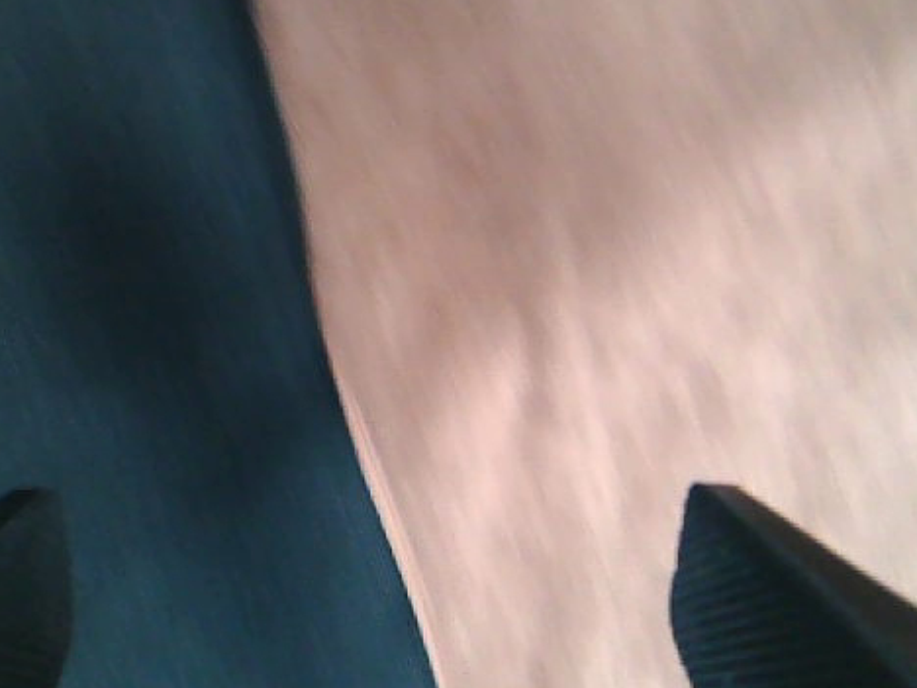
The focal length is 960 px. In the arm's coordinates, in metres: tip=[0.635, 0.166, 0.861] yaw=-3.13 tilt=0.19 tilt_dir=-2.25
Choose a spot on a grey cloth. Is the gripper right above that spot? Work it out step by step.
Grey cloth: at (26, 245)
Spot straight below the gripper: (302, 326)
Gap right in the image ~ -0.065 m
Gap up in the image ~ 0.020 m
Image right, in the arm's axes = (cos(yaw), sin(yaw)) = (cos(-3.13), sin(-3.13)) = (-1.000, -0.012)
Image up, in the arm's axes = (-sin(yaw), cos(yaw)) = (0.012, -1.000)
Move = gap right * image right + gap up * image up = -0.065 * (-1.000, -0.012) + 0.020 * (0.012, -1.000) = (0.065, -0.019) m
Target = tip + move = (0.635, 0.166) + (0.065, -0.019) = (0.700, 0.147) m
Length of the move = sqrt(0.065**2 + (-0.019)**2) = 0.068 m
Lined up (within 0.02 m)? 0.068 >= 0.02, so no
